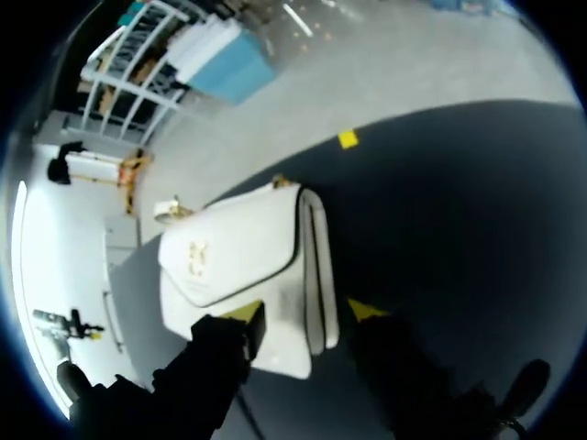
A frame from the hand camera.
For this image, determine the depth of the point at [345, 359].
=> Its depth is about 15 centimeters.
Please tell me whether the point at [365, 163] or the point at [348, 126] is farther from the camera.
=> Looks like the point at [348, 126].
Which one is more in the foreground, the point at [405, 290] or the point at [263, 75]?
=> The point at [405, 290] is the nearer one.
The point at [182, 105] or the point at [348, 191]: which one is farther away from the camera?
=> The point at [182, 105] lies farther out.
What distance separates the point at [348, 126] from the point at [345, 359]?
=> approx 106 centimeters
